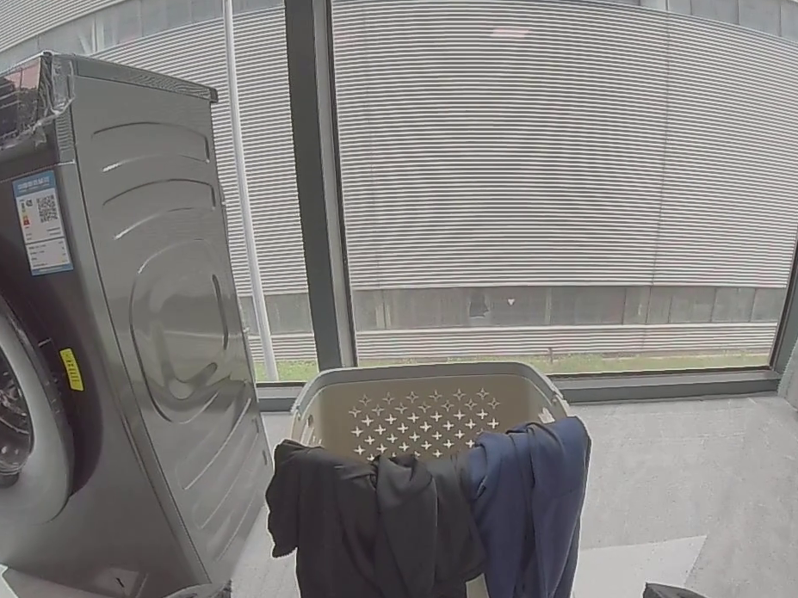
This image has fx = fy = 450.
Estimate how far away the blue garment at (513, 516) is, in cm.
54.2
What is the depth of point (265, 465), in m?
0.932
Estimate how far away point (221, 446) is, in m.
0.734
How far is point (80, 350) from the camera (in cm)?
44.4
